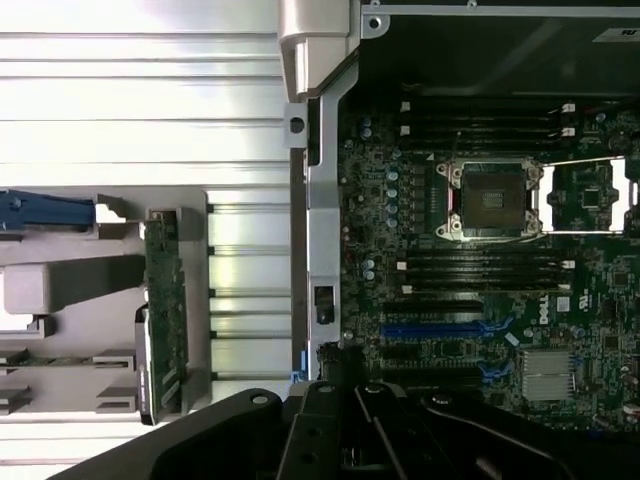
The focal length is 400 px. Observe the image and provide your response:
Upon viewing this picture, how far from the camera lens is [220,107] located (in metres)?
0.36

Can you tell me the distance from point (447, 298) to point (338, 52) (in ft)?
0.78

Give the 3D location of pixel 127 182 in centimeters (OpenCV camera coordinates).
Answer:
(-18.0, -5.9, 36.8)

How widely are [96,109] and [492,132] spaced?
36.5 cm

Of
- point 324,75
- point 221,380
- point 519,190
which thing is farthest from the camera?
point 221,380

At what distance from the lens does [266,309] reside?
0.37 m

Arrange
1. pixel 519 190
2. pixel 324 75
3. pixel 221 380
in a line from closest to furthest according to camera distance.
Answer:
pixel 324 75, pixel 519 190, pixel 221 380

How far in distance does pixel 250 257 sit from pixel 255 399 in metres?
0.27

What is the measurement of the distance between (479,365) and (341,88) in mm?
275

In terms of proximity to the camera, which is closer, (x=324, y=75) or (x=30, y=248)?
(x=324, y=75)

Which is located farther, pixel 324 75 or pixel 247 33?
pixel 247 33

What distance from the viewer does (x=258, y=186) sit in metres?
0.37

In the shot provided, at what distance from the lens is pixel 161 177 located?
0.37 meters

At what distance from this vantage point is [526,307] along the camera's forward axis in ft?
1.17

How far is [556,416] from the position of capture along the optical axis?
36.1 centimetres

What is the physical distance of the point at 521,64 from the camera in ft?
0.94

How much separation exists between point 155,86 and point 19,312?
23.4 cm

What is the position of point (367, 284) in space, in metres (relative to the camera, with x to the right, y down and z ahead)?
(0.043, 0.036, 0.354)

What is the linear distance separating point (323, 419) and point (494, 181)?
31.9cm

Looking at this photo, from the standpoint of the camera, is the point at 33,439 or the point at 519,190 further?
the point at 33,439

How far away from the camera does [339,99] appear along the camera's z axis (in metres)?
0.22

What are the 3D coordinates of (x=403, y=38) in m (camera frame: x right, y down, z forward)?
(0.050, -0.123, 0.232)

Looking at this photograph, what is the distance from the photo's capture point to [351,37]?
20.2cm
